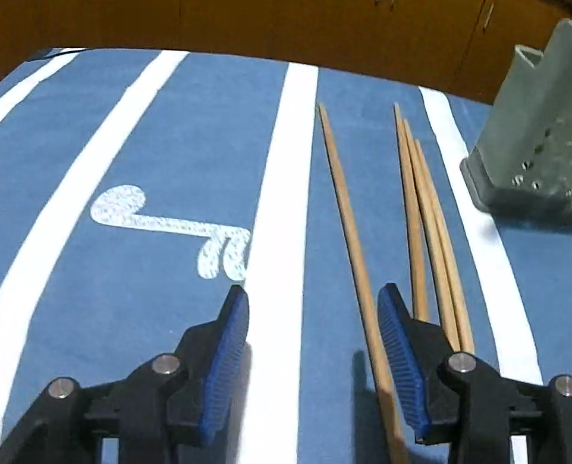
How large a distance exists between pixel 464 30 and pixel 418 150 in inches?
49.05

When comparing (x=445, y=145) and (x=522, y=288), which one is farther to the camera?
(x=445, y=145)

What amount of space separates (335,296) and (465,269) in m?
0.082

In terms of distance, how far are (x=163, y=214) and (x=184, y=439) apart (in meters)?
0.148

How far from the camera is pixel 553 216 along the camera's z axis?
0.227 m

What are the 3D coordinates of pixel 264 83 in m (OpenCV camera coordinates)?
(-0.020, -0.128, 0.299)

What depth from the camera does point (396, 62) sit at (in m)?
1.272

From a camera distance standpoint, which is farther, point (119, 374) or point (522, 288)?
point (522, 288)

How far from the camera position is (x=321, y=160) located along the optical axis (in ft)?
0.794

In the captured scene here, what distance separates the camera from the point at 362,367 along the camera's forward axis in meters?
0.154

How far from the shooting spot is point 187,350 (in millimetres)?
90

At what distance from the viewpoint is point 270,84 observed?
29.8cm

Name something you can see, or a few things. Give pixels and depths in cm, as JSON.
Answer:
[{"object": "striped cloth", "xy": [78, 174], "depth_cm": 20.9}, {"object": "grey-green perforated holder", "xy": [571, 139], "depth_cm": 17.1}]

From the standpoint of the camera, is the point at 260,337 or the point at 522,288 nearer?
the point at 260,337

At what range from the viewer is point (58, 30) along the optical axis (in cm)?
122.0

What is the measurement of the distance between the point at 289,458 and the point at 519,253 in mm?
188

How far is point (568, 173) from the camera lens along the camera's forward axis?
19.4 centimetres

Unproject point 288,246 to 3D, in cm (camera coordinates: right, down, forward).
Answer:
(0.1, 0.8, 19.3)
